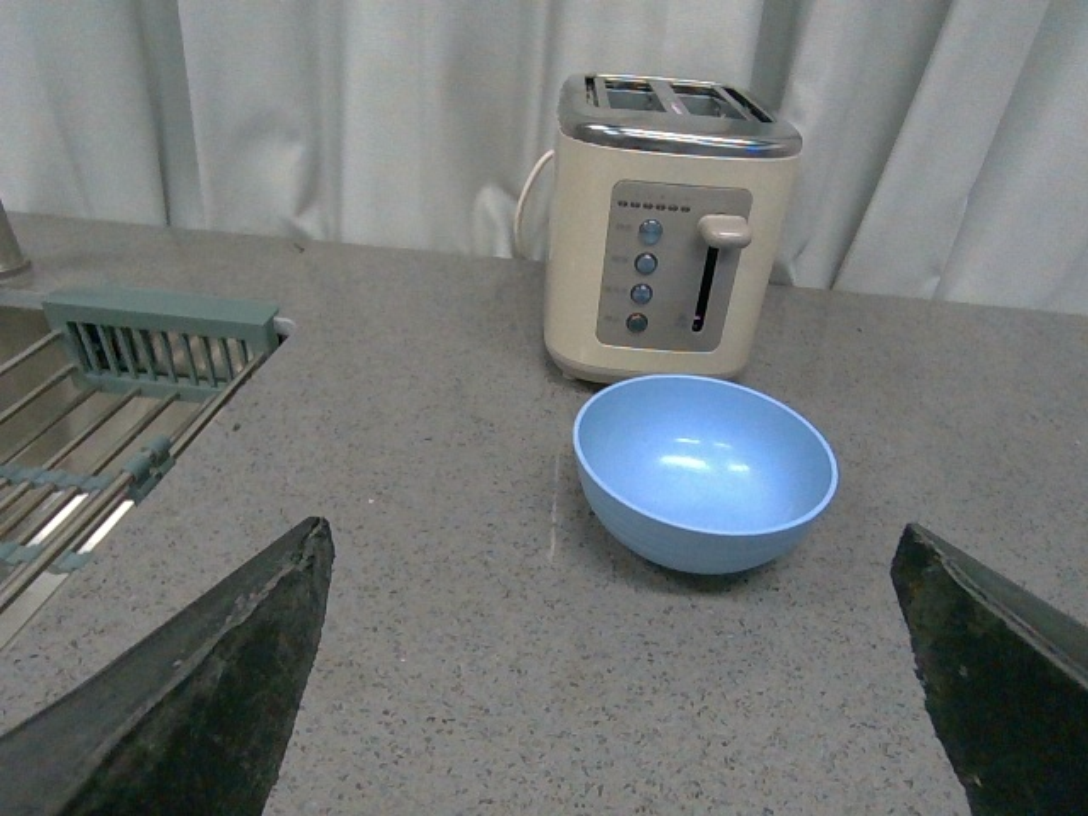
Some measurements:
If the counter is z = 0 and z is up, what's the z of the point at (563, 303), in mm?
70
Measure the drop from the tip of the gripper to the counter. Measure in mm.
187
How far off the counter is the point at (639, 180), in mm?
159
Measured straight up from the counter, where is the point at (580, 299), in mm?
78
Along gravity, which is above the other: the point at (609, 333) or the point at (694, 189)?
point at (694, 189)
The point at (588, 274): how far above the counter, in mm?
97
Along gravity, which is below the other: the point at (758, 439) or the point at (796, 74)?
point at (758, 439)
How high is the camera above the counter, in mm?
258
